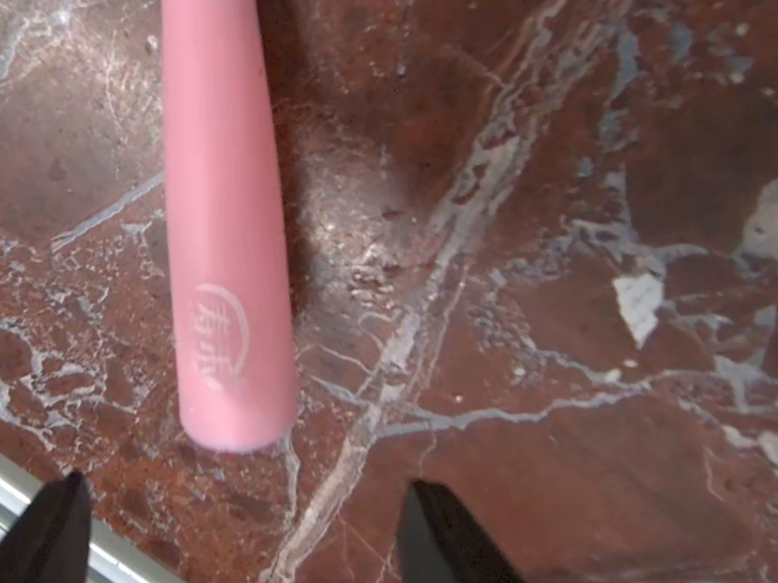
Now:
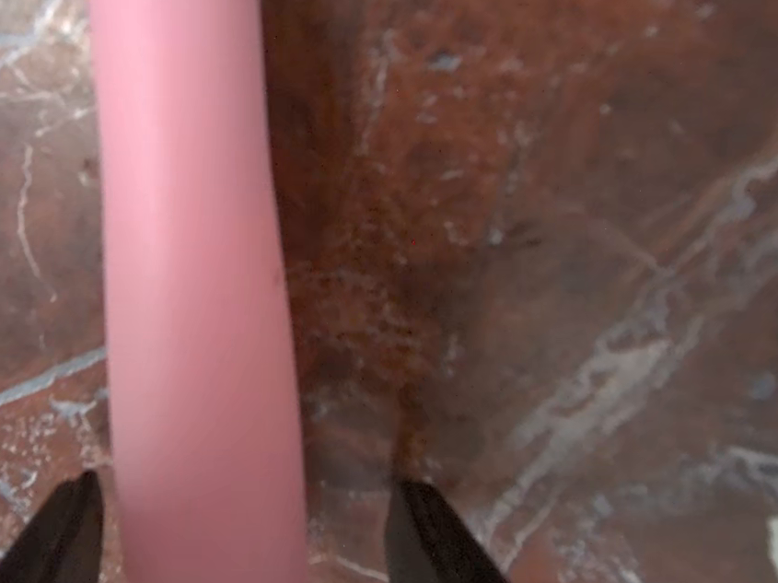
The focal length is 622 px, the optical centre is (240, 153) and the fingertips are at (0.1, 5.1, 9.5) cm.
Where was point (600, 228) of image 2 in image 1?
[463, 58]
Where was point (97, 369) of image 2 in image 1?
[153, 193]
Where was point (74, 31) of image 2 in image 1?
out of view
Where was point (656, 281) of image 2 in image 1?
[502, 93]
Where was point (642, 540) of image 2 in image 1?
[530, 306]
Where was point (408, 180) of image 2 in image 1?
[344, 34]
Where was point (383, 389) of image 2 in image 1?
[342, 192]
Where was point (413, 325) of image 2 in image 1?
[357, 140]
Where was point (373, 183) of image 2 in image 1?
[323, 38]
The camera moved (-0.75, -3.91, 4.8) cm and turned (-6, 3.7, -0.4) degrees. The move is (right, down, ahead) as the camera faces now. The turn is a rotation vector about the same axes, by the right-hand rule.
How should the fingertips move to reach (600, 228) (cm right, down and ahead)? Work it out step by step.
Match in image 1: (463, 58)
Lens distortion: small
With the camera's turn undone = (463, 58) rotated by (6, -3.7, 0.4) degrees = (424, -6)
Parallax in y = -6 − 228 = -234 px
Pixels from centre = -6 − 153 = -159 px
Depth = (focal length × move down − pixels from centre × move ahead) / parallax = (622 × (-3.91) − (-159) × 4.8) / (-234) = (-2432.02 − (-763.2)) / (-234) = -1668.82 / (-234) = 7.1 cm
Right of the camera = (x − centre x) × depth / focal length = (600 − 240) × 7.1 / 622 = 4.1 cm
Down from the camera = (y − centre y) × depth / focal length = (228 − 153) × 7.1 / 622 = 0.9 cm
Offset = (right, down, depth) − fingertips = (4.1, 0.9, 7.1) − (0.1, 5.1, 9.5) = (4.0, -4.2, -2.4) cm
Between the fingers? no
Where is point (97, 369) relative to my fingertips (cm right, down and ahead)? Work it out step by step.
Match in image 1: (153, 193)
Lens distortion: small
With the camera's turn undone = (153, 193) rotated by (6, -3.7, 0.4) degrees = (112, 127)
Parallax in y = 127 − 369 = -242 px
Pixels from centre = 127 − 153 = -26 px
Depth = (focal length × move down − pixels from centre × move ahead) / parallax = (622 × (-3.91) − (-26) × 4.8) / (-242) = (-2432.02 − (-124.8)) / (-242) = -2307.22 / (-242) = 9.5 cm
Right of the camera ≈ -2.2 cm
Down from the camera ≈ 3.1 cm
Offset = (right, down, depth) − fingertips = (-2.2, 3.1, 9.5) − (0.1, 5.1, 9.5) = (-2.3, -2.0, 0.0) cm
Between the fingers? maybe
